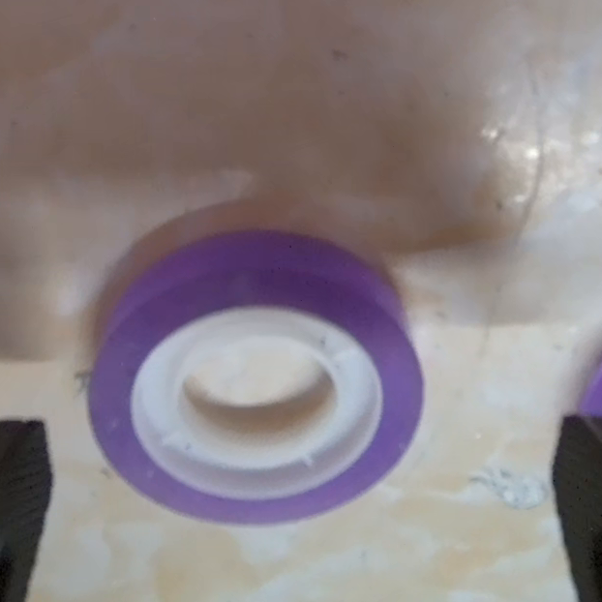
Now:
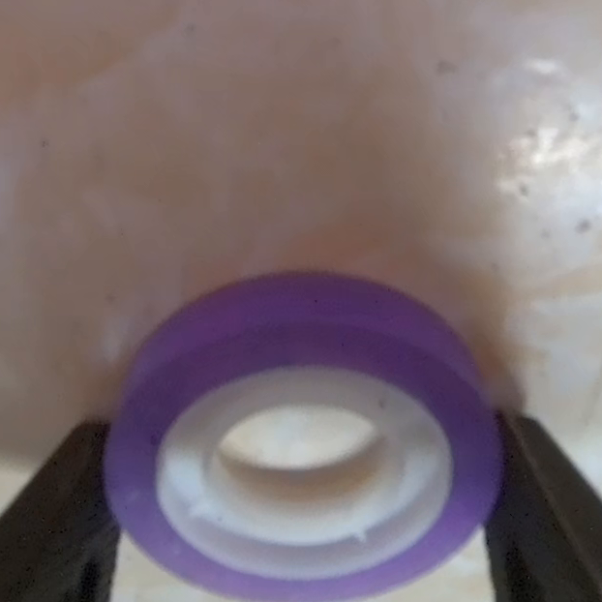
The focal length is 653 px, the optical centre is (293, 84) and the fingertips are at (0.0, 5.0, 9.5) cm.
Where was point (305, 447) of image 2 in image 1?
[258, 381]
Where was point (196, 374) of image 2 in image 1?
[158, 321]
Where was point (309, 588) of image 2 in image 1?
[265, 508]
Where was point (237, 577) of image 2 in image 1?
[203, 498]
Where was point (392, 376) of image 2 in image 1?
[327, 318]
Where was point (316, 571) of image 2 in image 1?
[271, 492]
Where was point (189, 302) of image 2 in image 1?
[143, 258]
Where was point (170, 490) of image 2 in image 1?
[144, 420]
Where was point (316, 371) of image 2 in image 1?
[261, 314]
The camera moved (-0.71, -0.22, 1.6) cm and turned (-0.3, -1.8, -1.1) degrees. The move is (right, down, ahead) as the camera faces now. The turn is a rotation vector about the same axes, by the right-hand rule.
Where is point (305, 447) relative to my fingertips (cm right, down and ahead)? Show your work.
Match in image 1: (258, 381)
Lens distortion: small
With the camera's turn undone = (258, 381) rotated by (0.3, 1.8, 1.1) degrees = (273, 376)
Shift in y = 376 - 447 = -71 px
Pixels from centre = 376 - 84 = 292 px
Depth = (focal length * move down - pixels from centre * move ahead) / shift = (653 * (-0.22) - 292 * 1.6) / (-71) = (-143.66 - 467.2) / (-71) = -610.86 / (-71) = 8.6 cm
Right of the camera ≈ 0.2 cm
Down from the camera ≈ 4.5 cm
From the fingertips = (right, down, depth) - fingertips = (0.2, 4.5, 8.6) - (0.0, 5.0, 9.5) = (0.2, -0.5, -0.9) cm
Between the fingers? yes
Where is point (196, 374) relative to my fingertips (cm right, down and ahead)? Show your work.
Match in image 1: (158, 321)
Lens distortion: small
With the camera's turn undone = (158, 321) rotated by (0.3, 1.8, 1.1) degrees = (175, 313)
Shift in y = 313 - 374 = -61 px
Pixels from centre = 313 - 84 = 229 px
Depth = (focal length * move down - pixels from centre * move ahead) / shift = (653 * (-0.22) - 229 * 1.6) / (-61) = (-143.66 - 366.4) / (-61) = -510.06 / (-61) = 8.4 cm
Right of the camera ≈ -1.2 cm
Down from the camera ≈ 3.5 cm
From the fingertips = (right, down, depth) - fingertips = (-1.2, 3.5, 8.4) - (0.0, 5.0, 9.5) = (-1.2, -1.5, -1.1) cm
Between the fingers? no
